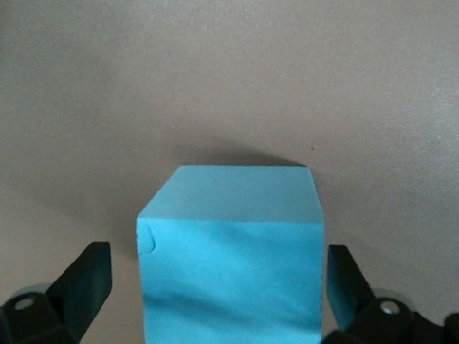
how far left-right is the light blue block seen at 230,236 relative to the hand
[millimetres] right: 7 millimetres
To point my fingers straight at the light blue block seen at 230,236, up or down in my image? up
